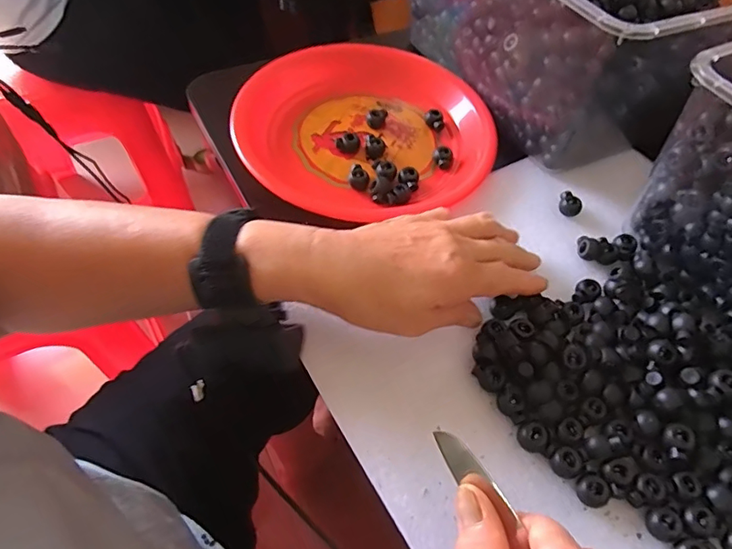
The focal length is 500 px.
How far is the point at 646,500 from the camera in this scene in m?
0.287

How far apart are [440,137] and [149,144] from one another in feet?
2.349

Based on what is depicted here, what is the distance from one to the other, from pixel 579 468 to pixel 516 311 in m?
0.108

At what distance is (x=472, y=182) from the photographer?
419mm

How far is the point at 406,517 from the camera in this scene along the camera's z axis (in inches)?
11.06

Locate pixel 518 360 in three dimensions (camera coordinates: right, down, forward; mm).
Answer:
(96, 54, 316)

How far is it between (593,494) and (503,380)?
0.257 ft

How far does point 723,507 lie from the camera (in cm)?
28.5

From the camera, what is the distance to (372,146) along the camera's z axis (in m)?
0.449

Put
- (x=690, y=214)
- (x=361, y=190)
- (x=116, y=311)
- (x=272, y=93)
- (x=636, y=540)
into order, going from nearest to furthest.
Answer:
(x=636, y=540) < (x=116, y=311) < (x=690, y=214) < (x=361, y=190) < (x=272, y=93)

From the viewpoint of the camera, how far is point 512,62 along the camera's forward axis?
0.430 m

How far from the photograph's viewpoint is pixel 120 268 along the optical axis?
297mm

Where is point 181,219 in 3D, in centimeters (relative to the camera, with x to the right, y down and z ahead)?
(-11.2, -3.3, 30.3)

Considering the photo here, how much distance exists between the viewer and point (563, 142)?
42.1 centimetres

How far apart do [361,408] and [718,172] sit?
0.274 meters

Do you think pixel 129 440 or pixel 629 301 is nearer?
pixel 629 301

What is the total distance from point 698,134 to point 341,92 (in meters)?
0.310

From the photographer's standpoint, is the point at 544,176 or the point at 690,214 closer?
the point at 690,214

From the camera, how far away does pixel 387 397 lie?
317 millimetres

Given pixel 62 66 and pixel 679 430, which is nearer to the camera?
pixel 679 430

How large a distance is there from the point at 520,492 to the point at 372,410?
0.098 metres

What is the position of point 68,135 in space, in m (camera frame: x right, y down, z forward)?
(-0.551, -0.257, 0.924)

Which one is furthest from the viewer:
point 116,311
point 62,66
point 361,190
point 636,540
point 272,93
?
point 62,66
